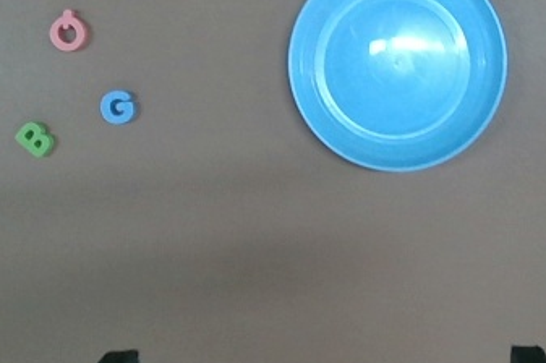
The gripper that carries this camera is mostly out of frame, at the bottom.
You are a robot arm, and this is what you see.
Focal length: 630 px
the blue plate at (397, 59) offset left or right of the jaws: 44 mm to the right
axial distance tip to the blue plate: 434 mm
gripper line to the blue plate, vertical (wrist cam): 77 mm up
